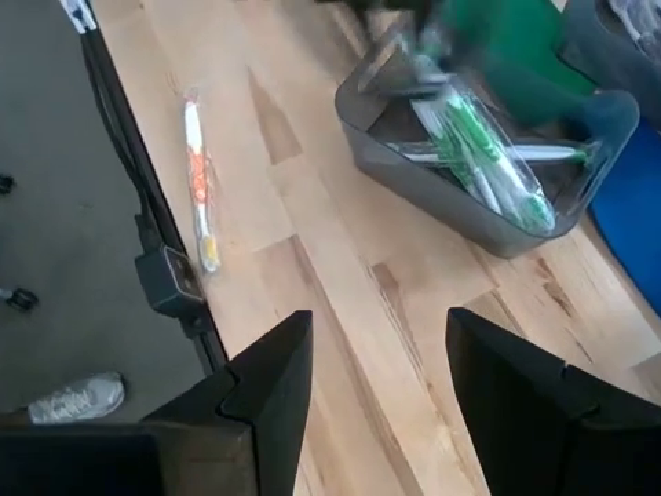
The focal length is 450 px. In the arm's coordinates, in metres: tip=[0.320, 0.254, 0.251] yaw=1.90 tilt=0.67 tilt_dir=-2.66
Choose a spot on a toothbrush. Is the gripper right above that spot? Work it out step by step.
Toothbrush: pixel (208, 256)
Spot straight below the gripper: (398, 367)
Error right in the picture: about -0.162 m
Error up in the picture: about 0.093 m
Picture right, in the arm's axes = (cos(yaw), sin(yaw)) = (cos(1.90), sin(1.90)) = (-0.323, 0.946)
Picture up, in the arm's axes = (-sin(yaw), cos(yaw)) = (-0.946, -0.323)
Move = error right * picture right + error up * picture up = -0.162 * (-0.323, 0.946) + 0.093 * (-0.946, -0.323) = (-0.036, -0.183) m
Target = tip + move = (0.320, 0.254) + (-0.036, -0.183) = (0.284, 0.071) m
Distance to move = sqrt((-0.036)^2 + (-0.183)^2) = 0.187 m
Lined up (within 0.02 m)? 0.187 >= 0.02, so no
